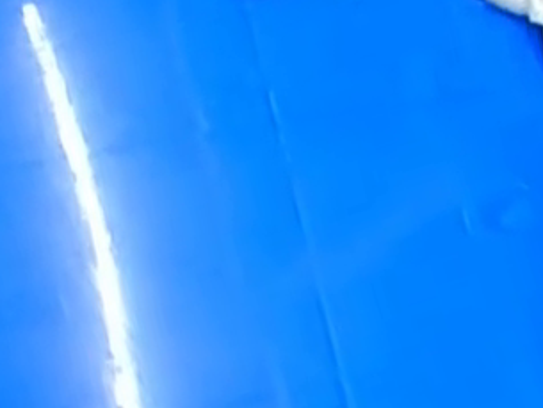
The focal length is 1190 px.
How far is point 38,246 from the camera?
251 millimetres

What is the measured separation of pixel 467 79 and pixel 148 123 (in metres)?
0.07

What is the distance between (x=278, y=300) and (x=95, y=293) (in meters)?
0.04

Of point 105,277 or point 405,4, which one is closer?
point 105,277

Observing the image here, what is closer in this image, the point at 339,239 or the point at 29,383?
the point at 29,383

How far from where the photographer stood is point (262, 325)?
0.830 feet

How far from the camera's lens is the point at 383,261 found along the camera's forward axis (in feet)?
0.86

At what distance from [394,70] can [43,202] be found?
0.285 feet

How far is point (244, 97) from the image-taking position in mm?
274

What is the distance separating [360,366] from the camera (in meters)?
0.26

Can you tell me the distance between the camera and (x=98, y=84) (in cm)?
26.9

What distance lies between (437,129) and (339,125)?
0.072ft

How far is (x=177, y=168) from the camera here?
26.6 cm

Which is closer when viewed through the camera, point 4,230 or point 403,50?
point 4,230

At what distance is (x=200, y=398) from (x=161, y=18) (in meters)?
0.09

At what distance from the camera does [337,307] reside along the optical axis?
25.8 centimetres

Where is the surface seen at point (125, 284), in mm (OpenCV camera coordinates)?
(-31, 17, 250)

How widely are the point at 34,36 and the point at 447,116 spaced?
0.315 feet

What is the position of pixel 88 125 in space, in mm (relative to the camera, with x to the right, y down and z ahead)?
(-41, -18, 264)

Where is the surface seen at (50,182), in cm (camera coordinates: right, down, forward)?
(-4.8, -0.5, 25.7)

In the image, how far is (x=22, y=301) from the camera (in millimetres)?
246
